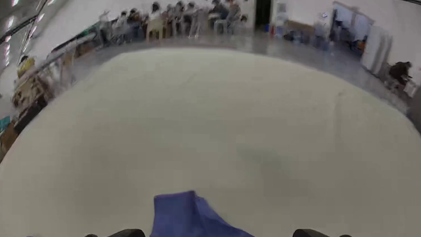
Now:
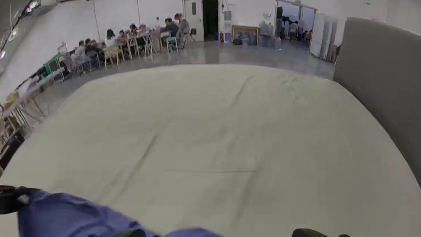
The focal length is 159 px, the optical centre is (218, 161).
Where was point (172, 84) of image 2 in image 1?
[238, 78]
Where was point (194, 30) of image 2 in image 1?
[245, 17]
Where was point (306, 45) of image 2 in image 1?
[358, 56]
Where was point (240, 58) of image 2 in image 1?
[289, 54]
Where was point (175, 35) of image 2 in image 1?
[224, 18]
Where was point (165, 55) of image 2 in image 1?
[211, 36]
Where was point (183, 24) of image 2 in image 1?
[234, 9]
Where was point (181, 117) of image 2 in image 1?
[267, 156]
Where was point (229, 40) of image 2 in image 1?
[280, 34]
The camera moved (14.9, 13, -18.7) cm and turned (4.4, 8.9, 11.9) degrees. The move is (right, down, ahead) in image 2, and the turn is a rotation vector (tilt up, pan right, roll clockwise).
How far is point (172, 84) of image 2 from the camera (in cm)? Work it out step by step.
Match in image 1: (238, 78)
Lens distortion: too large to triangulate
Depth by eye ~ 66.0 cm
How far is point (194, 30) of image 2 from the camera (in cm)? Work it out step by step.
Match in image 1: (245, 17)
Lens distortion: too large to triangulate
Depth by eye ~ 479.9 cm
